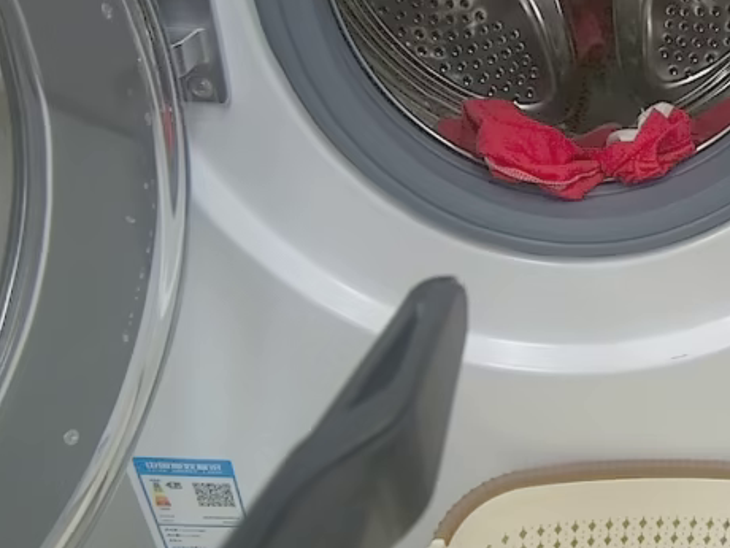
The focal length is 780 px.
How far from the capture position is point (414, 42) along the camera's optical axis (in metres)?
0.786

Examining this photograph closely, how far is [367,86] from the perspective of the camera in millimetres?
470

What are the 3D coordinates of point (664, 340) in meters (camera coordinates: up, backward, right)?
(-0.048, -0.487, 0.194)

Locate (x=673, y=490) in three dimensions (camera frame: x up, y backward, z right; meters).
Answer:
(-0.160, -0.529, 0.217)

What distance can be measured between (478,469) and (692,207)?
24.9 cm

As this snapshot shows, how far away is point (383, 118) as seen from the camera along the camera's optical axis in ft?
1.537

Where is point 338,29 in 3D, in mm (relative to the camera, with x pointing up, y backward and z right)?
(137, -452, -14)

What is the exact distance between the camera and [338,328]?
1.684 ft

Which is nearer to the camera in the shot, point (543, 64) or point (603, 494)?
point (603, 494)

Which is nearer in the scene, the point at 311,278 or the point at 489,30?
the point at 311,278

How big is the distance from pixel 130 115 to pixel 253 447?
34.3cm

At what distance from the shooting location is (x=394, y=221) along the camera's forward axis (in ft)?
1.597

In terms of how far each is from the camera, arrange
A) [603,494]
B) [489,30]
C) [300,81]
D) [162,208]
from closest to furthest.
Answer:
[162,208], [300,81], [603,494], [489,30]

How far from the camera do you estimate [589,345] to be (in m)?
0.504

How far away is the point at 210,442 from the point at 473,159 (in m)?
0.266

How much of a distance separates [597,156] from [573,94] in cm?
29.0

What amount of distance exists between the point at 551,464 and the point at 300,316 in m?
0.205

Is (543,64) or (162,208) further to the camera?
(543,64)

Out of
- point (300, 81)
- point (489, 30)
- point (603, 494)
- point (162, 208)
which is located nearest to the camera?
point (162, 208)

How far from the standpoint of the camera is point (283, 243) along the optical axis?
505mm

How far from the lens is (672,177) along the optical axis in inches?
18.62

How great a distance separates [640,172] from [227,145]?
0.250 meters

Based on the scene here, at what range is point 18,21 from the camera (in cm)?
30.8
